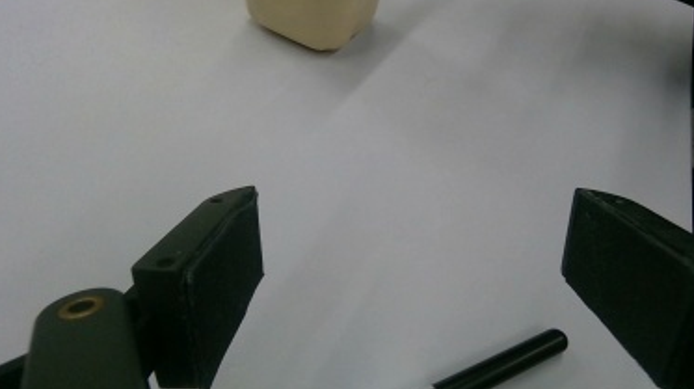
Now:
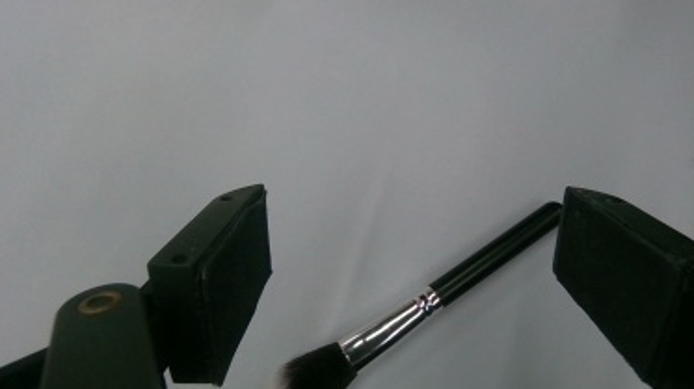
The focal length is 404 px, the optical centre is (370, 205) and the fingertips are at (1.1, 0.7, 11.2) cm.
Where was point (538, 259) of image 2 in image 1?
[546, 382]
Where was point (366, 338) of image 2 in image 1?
out of view
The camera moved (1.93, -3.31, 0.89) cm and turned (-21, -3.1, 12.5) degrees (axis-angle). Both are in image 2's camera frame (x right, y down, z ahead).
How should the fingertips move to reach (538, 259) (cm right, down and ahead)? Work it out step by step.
In image 1: (546, 382)
Lens distortion: small
Corrected for the turn = (546, 382) rotated by (21, 3.1, -12.5) degrees = (577, 186)
Parallax in y = 186 - 259 = -73 px
Pixels from centre = 186 - 205 = -19 px
Depth = (focal length * move down - pixels from centre * move ahead) / parallax = (404 * (-3.31) - (-19) * 0.89) / (-73) = (-1337.24 - (-16.91)) / (-73) = -1320.33 / (-73) = 18.1 cm
Right of the camera = (x - centre x) * depth / focal length = (538 - 370) * 18.1 / 404 = 7.5 cm
Down from the camera = (y - centre y) * depth / focal length = (259 - 205) * 18.1 / 404 = 2.4 cm
Offset = (right, down, depth) - fingertips = (7.5, 2.4, 18.1) - (1.1, 0.7, 11.2) = (6.4, 1.7, 6.9) cm
Between the fingers? no
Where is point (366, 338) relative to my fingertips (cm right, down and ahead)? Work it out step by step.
In image 1: out of view, so can't triangulate
Estimated depth ~ 17.3 cm
Right of the camera = (x - centre x) * depth / focal length = (366 - 370) * 17.3 / 404 = -0.2 cm
Down from the camera = (y - centre y) * depth / focal length = (338 - 205) * 17.3 / 404 = 5.7 cm
Offset = (right, down, depth) - fingertips = (-0.2, 5.7, 17.3) - (1.1, 0.7, 11.2) = (-1.3, 5.0, 6.1) cm
Between the fingers? no
